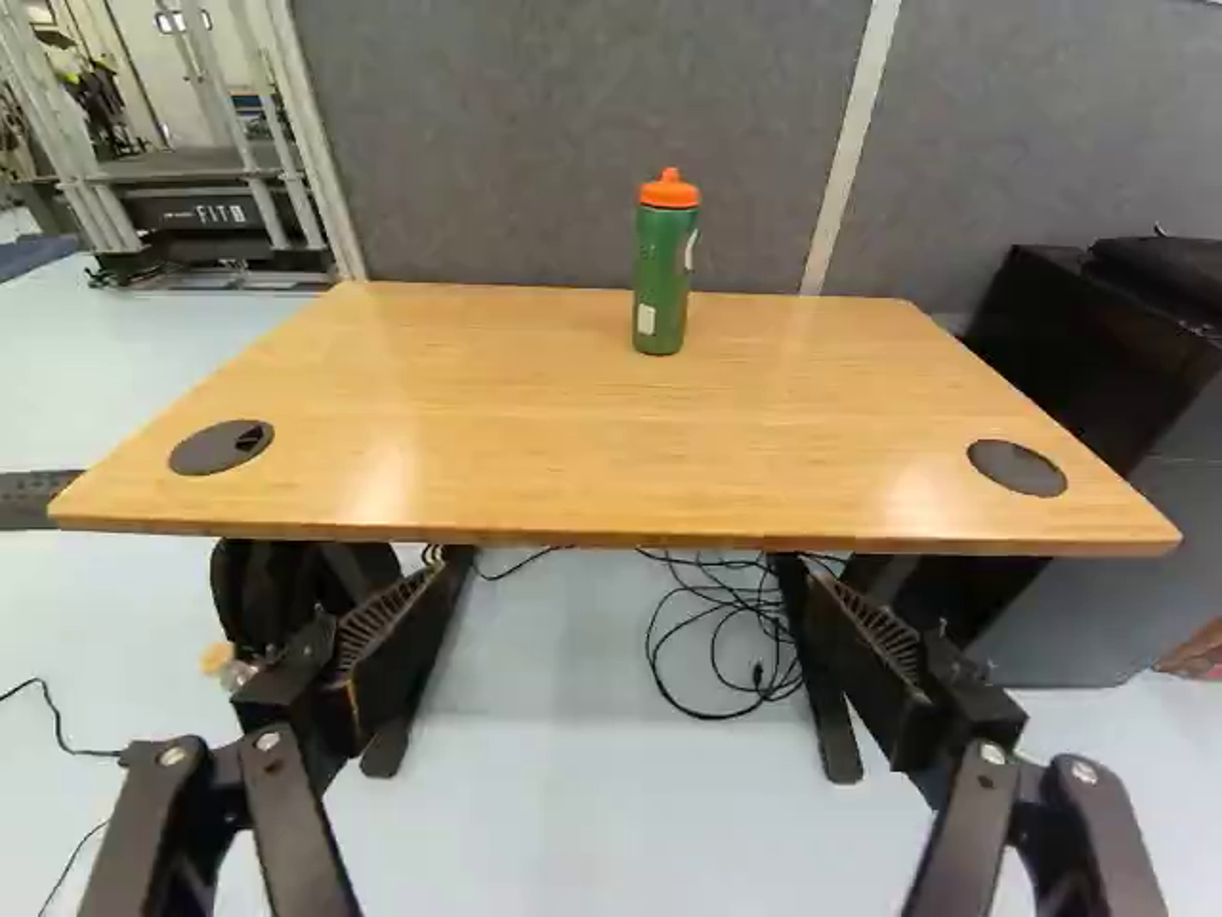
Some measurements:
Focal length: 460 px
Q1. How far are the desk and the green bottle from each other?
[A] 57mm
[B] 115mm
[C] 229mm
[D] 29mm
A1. [C] 229mm

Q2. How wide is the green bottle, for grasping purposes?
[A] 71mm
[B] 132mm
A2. [A] 71mm

